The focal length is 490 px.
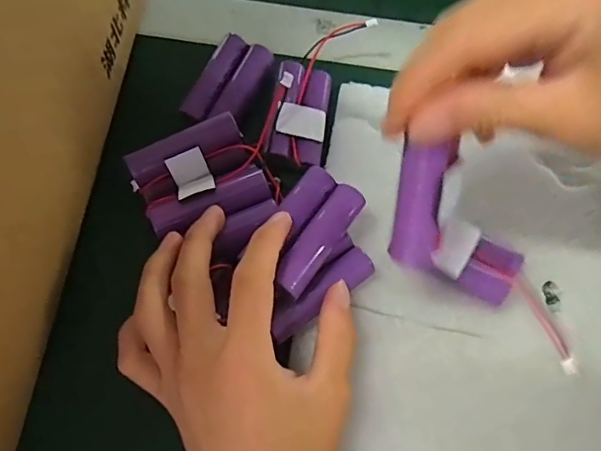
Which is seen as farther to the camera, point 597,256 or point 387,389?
point 597,256

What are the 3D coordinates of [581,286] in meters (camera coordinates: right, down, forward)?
(0.160, 0.035, 0.280)

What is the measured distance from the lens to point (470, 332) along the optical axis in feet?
0.881

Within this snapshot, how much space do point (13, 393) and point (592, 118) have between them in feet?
0.893

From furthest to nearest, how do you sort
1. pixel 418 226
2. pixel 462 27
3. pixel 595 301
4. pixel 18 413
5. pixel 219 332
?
pixel 595 301 > pixel 18 413 > pixel 219 332 > pixel 418 226 > pixel 462 27

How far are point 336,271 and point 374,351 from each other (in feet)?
0.152

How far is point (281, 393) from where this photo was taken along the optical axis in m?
0.213

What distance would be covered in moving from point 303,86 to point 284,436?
0.663ft

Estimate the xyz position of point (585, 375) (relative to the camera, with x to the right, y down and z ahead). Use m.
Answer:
(0.152, 0.080, 0.264)

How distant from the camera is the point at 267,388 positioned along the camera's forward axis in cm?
21.0

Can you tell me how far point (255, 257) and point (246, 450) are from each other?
0.082m

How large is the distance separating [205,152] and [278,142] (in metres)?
0.043

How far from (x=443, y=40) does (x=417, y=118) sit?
27 millimetres

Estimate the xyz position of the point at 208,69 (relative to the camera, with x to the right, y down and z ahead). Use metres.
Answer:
(-0.058, -0.100, 0.315)

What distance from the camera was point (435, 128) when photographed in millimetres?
176

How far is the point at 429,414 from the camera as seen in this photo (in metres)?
0.253

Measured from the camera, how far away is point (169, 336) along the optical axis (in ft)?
0.746

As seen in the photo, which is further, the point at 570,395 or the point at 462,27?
the point at 570,395

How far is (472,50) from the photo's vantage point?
0.162 meters

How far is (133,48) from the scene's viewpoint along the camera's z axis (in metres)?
0.339

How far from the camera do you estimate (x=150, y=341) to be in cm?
22.9

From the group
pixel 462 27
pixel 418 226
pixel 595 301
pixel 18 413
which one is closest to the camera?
pixel 462 27

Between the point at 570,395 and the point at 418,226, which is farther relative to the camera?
the point at 570,395
